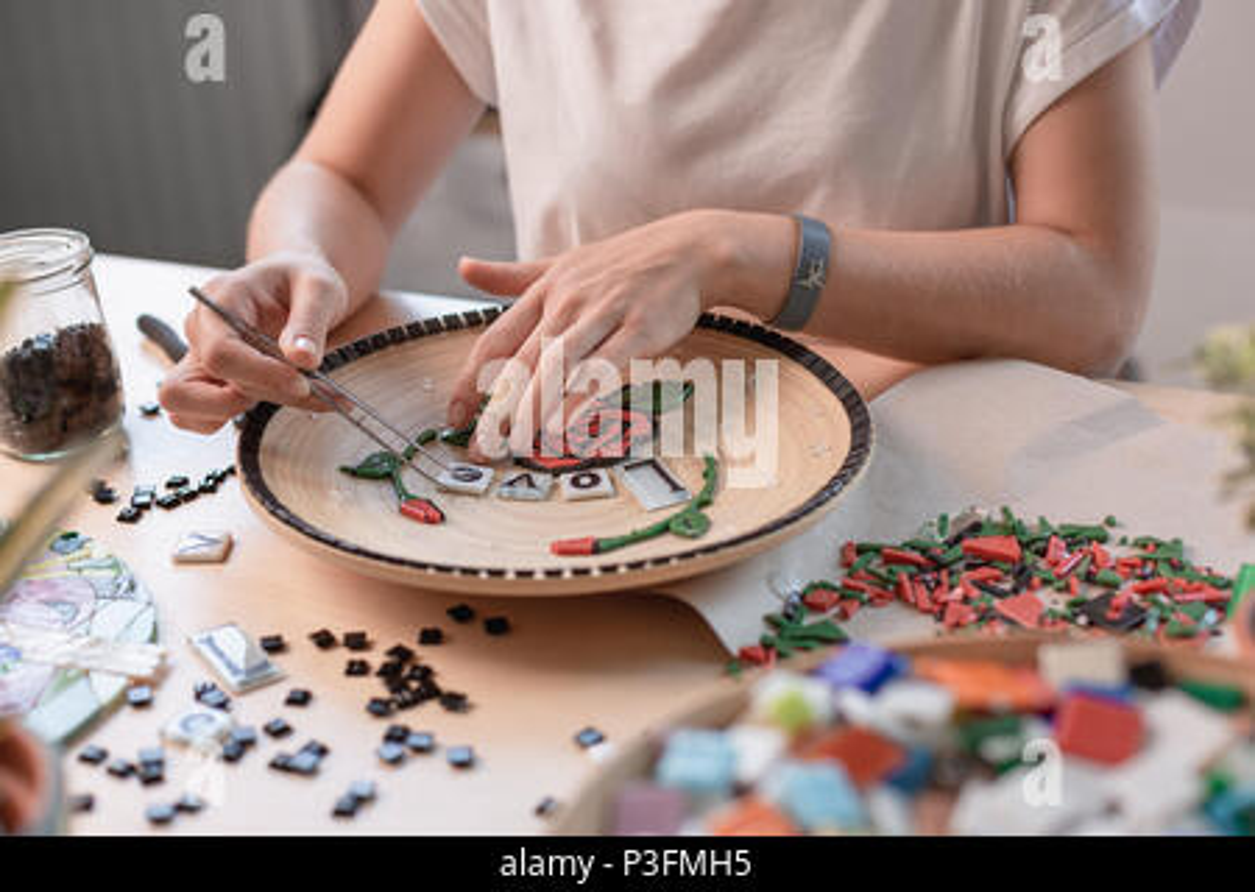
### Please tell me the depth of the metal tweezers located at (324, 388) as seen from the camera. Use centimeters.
90.4 centimeters.

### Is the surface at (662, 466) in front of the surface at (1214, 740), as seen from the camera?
Nope.

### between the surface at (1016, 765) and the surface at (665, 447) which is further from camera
The surface at (665, 447).

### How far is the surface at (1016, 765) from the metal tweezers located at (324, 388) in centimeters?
40.8 centimeters.

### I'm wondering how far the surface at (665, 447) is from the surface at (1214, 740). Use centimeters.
35.5 centimeters.

